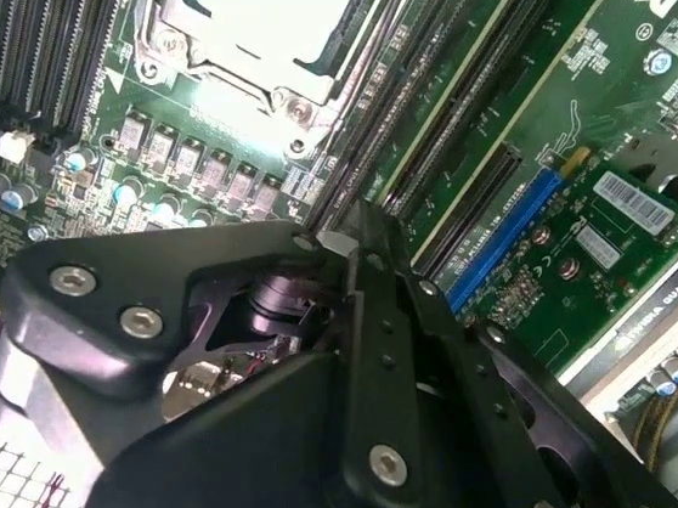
From where this photo was taken, how far away is pixel column 24, row 269? 6.9 cm.
which is deeper pixel column 235, row 274 or pixel column 393, row 140 Pixel column 393, row 140.
From the camera's point of view, is pixel column 11, row 478 more than 18 cm away? Yes.
From the camera's point of view, is pixel column 369, row 107 more than 10 cm away? Yes.
What's the range from the camera to pixel column 523, row 127? 17.0 cm.
I need to know: is pixel column 337, row 107 over 8.2 cm from the camera? Yes.
